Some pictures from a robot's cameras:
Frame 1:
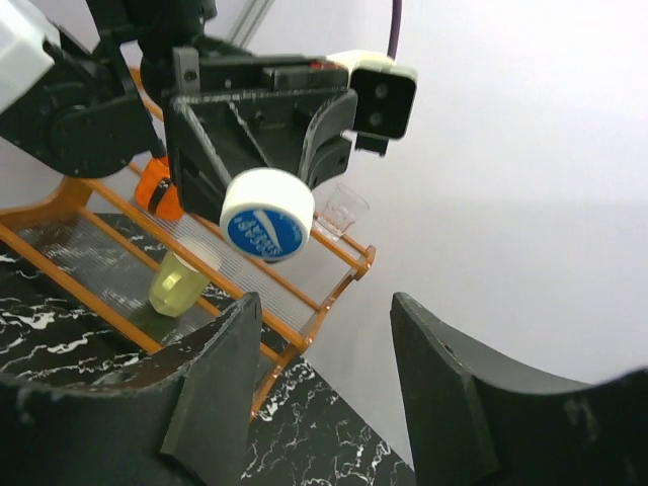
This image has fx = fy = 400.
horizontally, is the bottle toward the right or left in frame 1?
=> left
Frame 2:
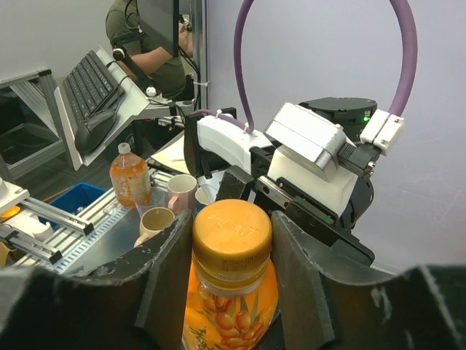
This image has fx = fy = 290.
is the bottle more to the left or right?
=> left
